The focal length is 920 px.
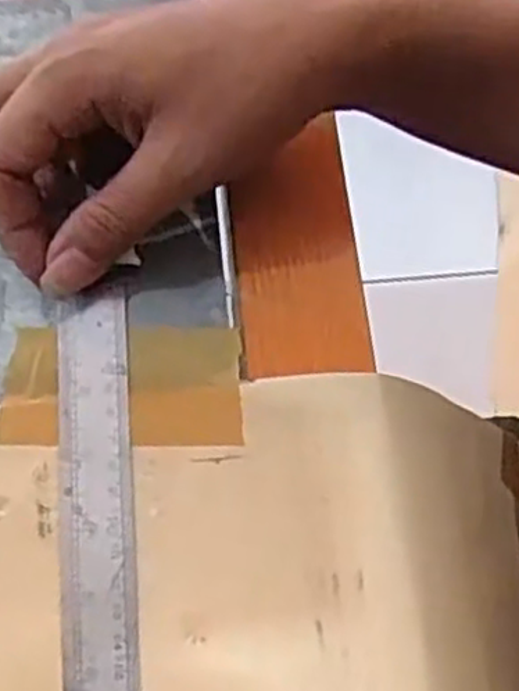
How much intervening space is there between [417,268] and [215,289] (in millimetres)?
986

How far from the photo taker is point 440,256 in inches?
51.37

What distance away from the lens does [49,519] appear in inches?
12.59

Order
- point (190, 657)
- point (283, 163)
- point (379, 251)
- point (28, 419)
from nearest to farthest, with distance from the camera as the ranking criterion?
point (190, 657) < point (28, 419) < point (283, 163) < point (379, 251)

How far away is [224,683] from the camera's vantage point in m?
0.298

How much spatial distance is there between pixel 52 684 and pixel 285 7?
23.9cm

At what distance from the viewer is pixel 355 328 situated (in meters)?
0.353

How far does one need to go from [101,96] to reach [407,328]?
39.03 inches

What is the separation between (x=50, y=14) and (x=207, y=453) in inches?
8.53

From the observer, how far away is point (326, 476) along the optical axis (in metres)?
0.328

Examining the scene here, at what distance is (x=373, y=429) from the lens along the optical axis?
1.108ft

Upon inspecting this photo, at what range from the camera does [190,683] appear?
298 millimetres

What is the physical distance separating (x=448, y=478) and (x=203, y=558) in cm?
10.9

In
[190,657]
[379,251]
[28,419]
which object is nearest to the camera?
[190,657]

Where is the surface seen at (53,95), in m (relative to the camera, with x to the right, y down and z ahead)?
(-0.071, -0.086, 0.318)

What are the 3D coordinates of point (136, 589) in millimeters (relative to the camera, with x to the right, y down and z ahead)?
(-42, 83, 310)

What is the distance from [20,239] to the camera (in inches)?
13.33

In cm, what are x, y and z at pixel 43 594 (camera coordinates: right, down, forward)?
(-7.4, 8.6, 31.0)

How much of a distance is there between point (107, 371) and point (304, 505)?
3.49 inches

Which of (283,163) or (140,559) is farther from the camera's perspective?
(283,163)

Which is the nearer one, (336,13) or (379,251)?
(336,13)

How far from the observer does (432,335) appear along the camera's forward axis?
127.1 centimetres
